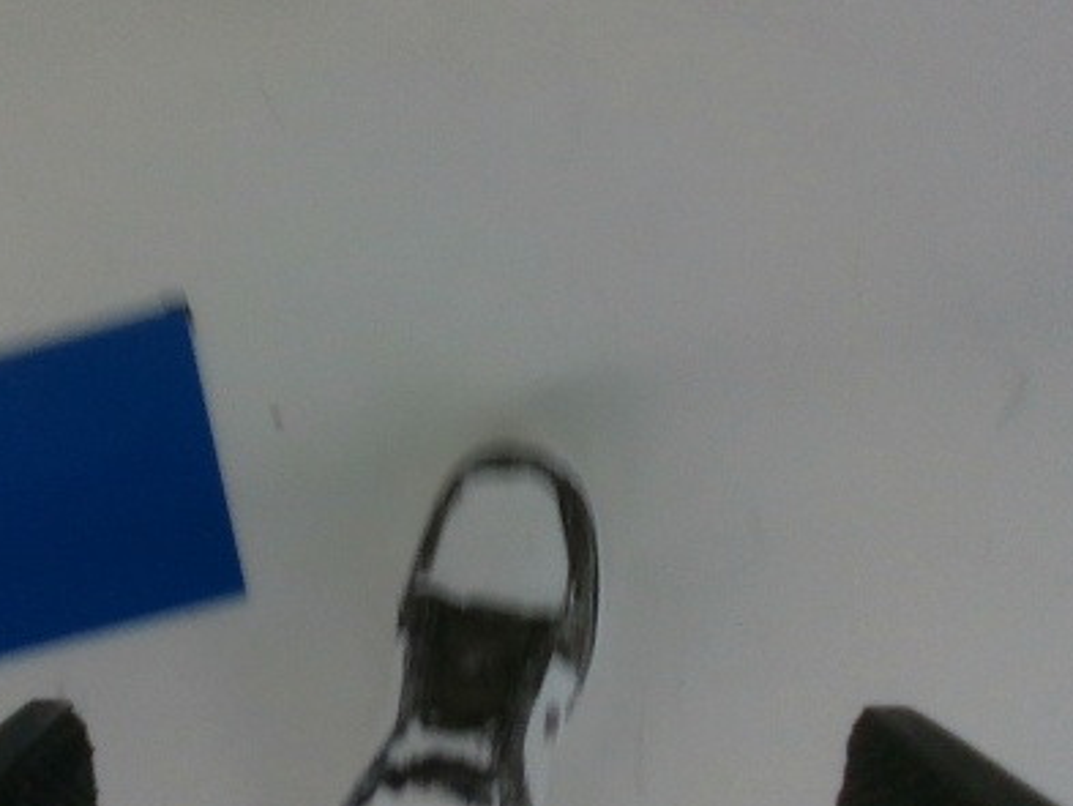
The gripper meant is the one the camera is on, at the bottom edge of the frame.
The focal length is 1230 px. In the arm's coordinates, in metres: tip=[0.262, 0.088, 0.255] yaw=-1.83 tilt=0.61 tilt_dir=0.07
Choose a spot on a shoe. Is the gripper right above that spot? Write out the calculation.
Shoe: pixel (476, 709)
Going straight down, the gripper lands at: (601, 768)
Offset right in the image ≈ -0.025 m
Offset up in the image ≈ 0.014 m
Image right, in the arm's axes = (cos(yaw), sin(yaw)) = (cos(-1.83), sin(-1.83)) = (-0.256, -0.967)
Image up, in the arm's axes = (-sin(yaw), cos(yaw)) = (0.967, -0.256)
Move = offset right * image right + offset up * image up = -0.025 * (-0.256, -0.967) + 0.014 * (0.967, -0.256) = (0.020, 0.021) m
Target = tip + move = (0.262, 0.088) + (0.020, 0.021) = (0.282, 0.109) m
Distance to move = sqrt(0.020^2 + 0.021^2) = 0.029 m
Lined up (within 0.02 m)? 0.029 >= 0.02, so no
